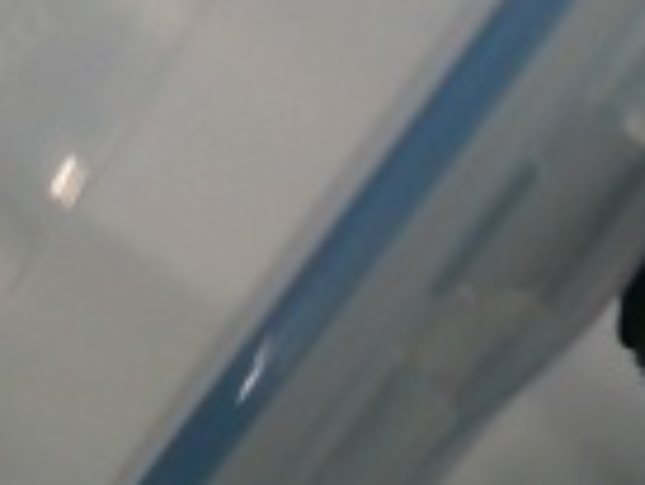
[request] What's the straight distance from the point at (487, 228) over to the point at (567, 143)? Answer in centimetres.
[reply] 0.9
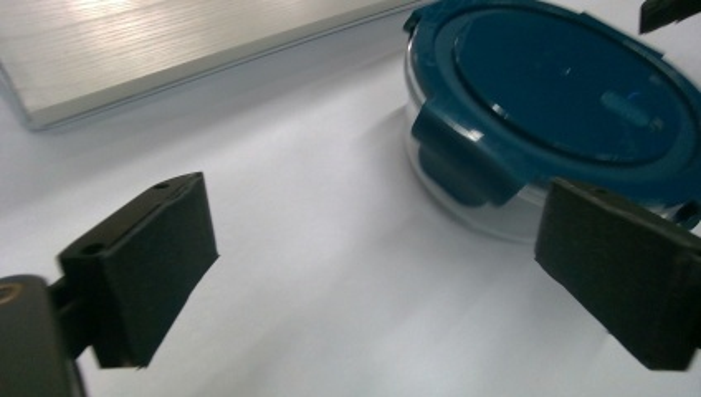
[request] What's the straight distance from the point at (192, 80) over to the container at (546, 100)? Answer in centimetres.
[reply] 20.4
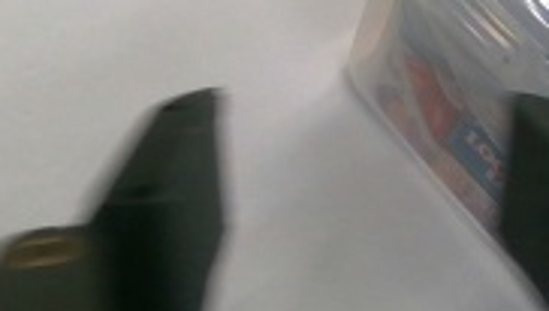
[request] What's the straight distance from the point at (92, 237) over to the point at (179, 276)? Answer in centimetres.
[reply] 1.2
